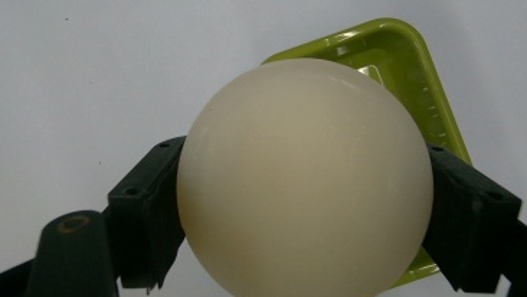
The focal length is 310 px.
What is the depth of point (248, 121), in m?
0.07
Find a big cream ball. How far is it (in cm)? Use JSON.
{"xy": [305, 173], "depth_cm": 6.8}
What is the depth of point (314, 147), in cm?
6.8
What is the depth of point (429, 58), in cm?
15.5
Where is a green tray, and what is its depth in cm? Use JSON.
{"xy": [380, 48], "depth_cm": 17.4}
